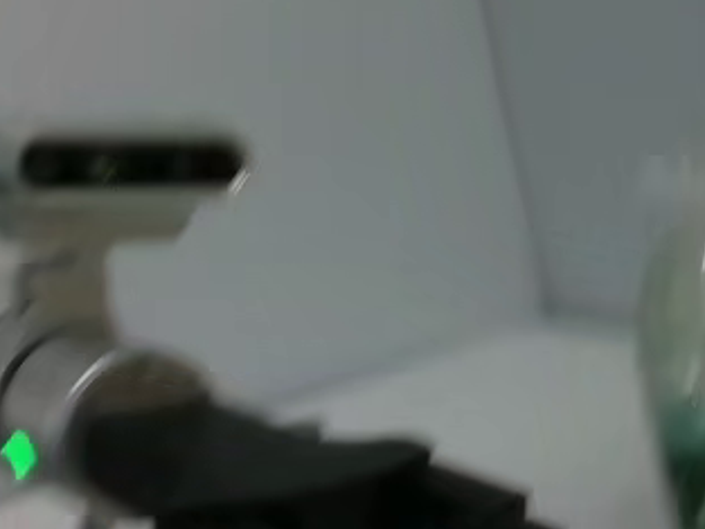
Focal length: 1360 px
What's the camera's distance to the spot at pixel (510, 280)? (Unit: inches) Roughly is fine. Reply in plain English. The camera is separated from the spot at pixel (510, 280) by 41 inches.
Please verify whether the lens is less than 50 inches from the spot at pixel (548, 230). yes
Next: the spot at pixel (552, 428) or the spot at pixel (507, 55), which is closer to the camera? Reply in plain English. Measured from the camera, the closer of the spot at pixel (552, 428) and the spot at pixel (507, 55) is the spot at pixel (552, 428).
Depth of the spot at pixel (487, 318) from the viewer? (Unit: inches) Roughly is fine. Reply in plain English. The camera depth at the spot at pixel (487, 318) is 39 inches.
